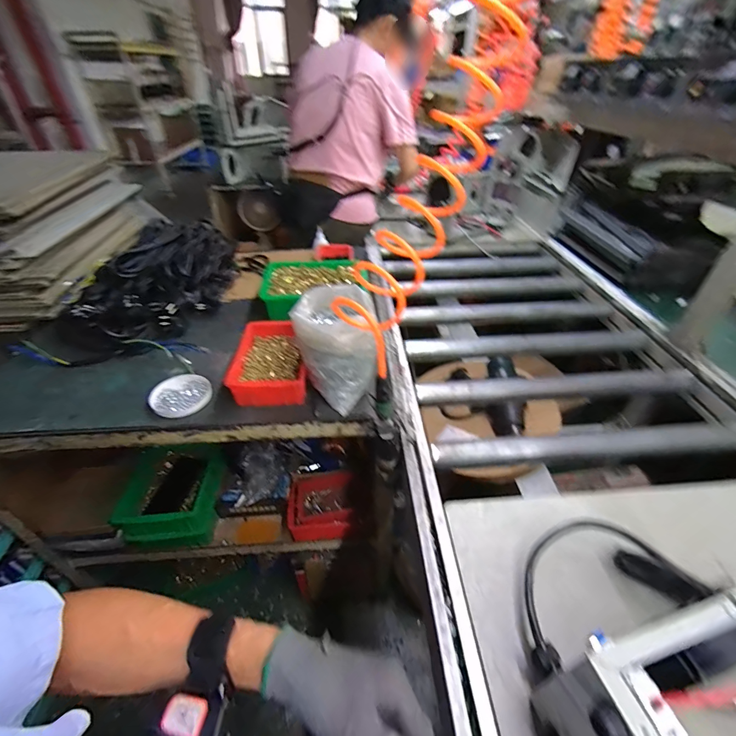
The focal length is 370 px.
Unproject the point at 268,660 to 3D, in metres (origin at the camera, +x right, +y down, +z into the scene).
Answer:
(-0.084, 0.247, 0.308)

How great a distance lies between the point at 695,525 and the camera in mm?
505

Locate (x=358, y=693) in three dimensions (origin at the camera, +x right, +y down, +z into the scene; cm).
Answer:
(-0.7, 25.8, 29.0)

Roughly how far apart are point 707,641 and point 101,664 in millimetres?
493

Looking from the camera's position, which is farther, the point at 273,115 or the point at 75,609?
the point at 273,115

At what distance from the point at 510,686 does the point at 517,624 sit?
0.057 m

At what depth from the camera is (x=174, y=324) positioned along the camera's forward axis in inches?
32.77

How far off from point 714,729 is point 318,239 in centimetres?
118.6

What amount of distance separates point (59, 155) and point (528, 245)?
1604 mm

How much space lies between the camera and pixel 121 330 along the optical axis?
82.0 cm

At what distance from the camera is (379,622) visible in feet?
3.550

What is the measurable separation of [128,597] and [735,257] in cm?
106.9

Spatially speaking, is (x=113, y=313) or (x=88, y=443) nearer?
(x=88, y=443)

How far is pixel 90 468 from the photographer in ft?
2.894

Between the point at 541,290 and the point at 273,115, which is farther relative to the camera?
the point at 273,115

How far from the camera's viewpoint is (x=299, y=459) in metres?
1.063

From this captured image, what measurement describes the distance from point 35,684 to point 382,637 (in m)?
1.000

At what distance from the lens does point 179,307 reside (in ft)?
2.750

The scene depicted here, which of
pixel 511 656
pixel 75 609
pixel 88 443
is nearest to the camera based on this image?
pixel 75 609

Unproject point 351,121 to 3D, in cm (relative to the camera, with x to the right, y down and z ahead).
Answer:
(-5.2, -79.3, 117.5)

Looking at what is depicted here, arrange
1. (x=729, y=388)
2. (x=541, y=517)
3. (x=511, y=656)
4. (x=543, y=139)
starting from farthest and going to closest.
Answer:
1. (x=543, y=139)
2. (x=729, y=388)
3. (x=541, y=517)
4. (x=511, y=656)

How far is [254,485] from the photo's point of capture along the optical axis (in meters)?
0.901

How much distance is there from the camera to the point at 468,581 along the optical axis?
1.472 ft
